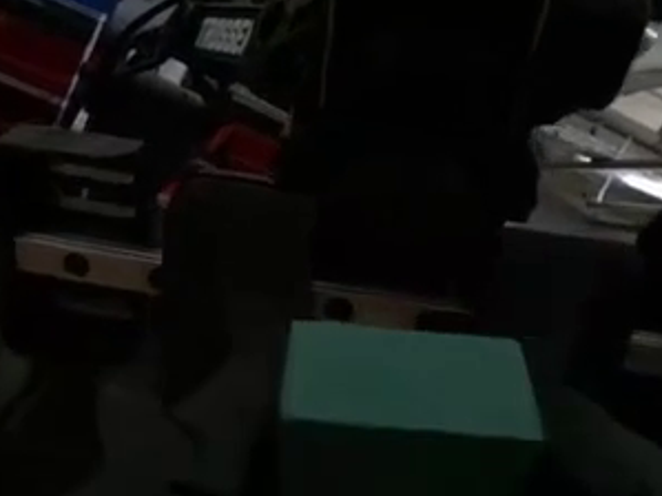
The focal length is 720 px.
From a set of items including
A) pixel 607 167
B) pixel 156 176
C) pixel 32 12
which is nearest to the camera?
pixel 156 176

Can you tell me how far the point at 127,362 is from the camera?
0.547 ft

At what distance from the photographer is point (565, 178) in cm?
413.7

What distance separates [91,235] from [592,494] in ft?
0.422

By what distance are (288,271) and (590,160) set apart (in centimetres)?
428.5

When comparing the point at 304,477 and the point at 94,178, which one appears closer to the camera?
the point at 304,477

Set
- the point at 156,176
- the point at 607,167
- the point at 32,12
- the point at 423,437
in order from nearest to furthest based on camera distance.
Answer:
the point at 423,437 → the point at 156,176 → the point at 32,12 → the point at 607,167

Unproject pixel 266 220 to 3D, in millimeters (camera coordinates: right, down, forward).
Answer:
(-13, -5, 139)

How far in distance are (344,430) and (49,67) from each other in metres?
3.603

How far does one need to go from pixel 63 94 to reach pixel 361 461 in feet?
11.582

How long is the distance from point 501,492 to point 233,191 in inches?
3.37

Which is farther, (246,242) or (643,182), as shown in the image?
(643,182)

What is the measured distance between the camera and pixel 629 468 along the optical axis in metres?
0.066

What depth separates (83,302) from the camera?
0.541ft

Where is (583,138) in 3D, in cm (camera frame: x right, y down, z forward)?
(143.5, -62.4, 412.0)

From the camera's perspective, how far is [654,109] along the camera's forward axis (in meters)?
3.948

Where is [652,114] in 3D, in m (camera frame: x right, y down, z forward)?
(1.757, -0.734, 3.965)

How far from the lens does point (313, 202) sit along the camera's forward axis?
0.465 ft

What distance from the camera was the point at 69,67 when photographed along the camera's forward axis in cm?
331.8

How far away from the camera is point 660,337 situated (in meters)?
0.157

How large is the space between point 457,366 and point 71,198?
4.39 inches

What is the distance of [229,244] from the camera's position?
0.455 feet

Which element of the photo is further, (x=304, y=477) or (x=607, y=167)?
(x=607, y=167)
